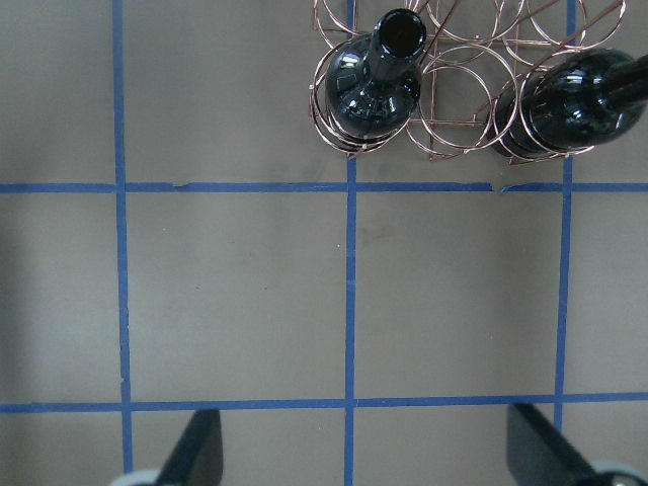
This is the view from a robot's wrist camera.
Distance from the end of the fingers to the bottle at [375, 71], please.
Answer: 20.7 cm, roughly.
